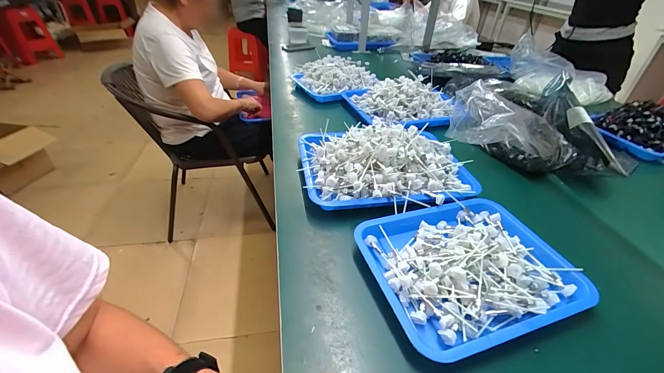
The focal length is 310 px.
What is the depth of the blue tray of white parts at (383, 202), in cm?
62.0
